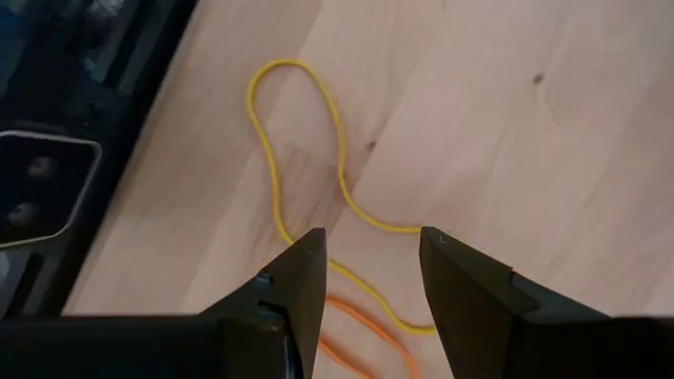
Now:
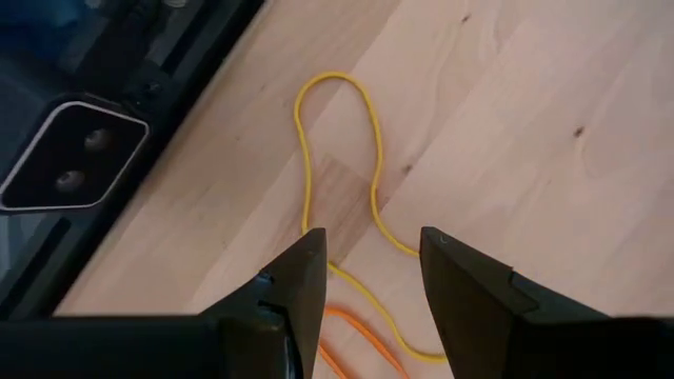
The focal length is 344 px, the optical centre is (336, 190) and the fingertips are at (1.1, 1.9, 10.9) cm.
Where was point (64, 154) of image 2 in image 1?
[9, 187]
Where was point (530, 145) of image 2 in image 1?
[491, 101]
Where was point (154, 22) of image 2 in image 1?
[79, 40]
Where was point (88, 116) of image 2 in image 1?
[25, 144]
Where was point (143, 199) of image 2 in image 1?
[113, 218]
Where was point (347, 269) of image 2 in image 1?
[328, 256]
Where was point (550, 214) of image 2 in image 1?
[521, 169]
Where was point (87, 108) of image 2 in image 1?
[21, 137]
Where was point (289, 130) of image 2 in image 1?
[245, 124]
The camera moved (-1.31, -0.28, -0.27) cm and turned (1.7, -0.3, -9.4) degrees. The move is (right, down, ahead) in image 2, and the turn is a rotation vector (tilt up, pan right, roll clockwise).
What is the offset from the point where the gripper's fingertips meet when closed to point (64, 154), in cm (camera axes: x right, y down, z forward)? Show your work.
Match in image 1: (9, 187)
Lens distortion: small
With the camera's turn undone = (9, 187) rotated by (-1.7, 0.3, 9.4) degrees = (17, 144)
Disparity in x = 17 - 64 = -47 px
Pixels from centre = 17 - 336 = -319 px
Depth = (focal length · move right - pixels from centre · move ahead) / disparity = (344 · (-1.31) - (-319) · (-0.27)) / (-47) = (-450.64 - 86.13) / (-47) = -536.77 / (-47) = 11.4 cm
Right of the camera = (x - centre x) · depth / focal length = (64 - 336) · 11.4 / 344 = -9.0 cm
Down from the camera = (y - centre y) · depth / focal length = (154 - 190) · 11.4 / 344 = -1.2 cm
Offset = (right, down, depth) - fingertips = (-9.0, -1.2, 11.4) - (1.1, 1.9, 10.9) = (-10.1, -3.1, 0.5) cm
Is that point where the fingertips would close? no
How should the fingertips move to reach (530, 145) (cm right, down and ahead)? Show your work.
Match in image 1: (491, 101)
Lens distortion: small
With the camera's turn undone = (491, 101) rotated by (-1.7, 0.3, 9.4) degrees = (504, 138)
Disparity in x = 504 - 530 = -26 px
Pixels from centre = 504 - 336 = 168 px
Depth = (focal length · move right - pixels from centre · move ahead) / disparity = (344 · (-1.31) - 168 · (-0.27)) / (-26) = (-450.64 - (-45.36)) / (-26) = -405.28 / (-26) = 15.6 cm
Right of the camera = (x - centre x) · depth / focal length = (530 - 336) · 15.6 / 344 = 8.8 cm
Down from the camera = (y - centre y) · depth / focal length = (145 - 190) · 15.6 / 344 = -2.0 cm
Offset = (right, down, depth) - fingertips = (8.8, -2.0, 15.6) - (1.1, 1.9, 10.9) = (7.7, -3.9, 4.7) cm
Is that point where the fingertips would close? no
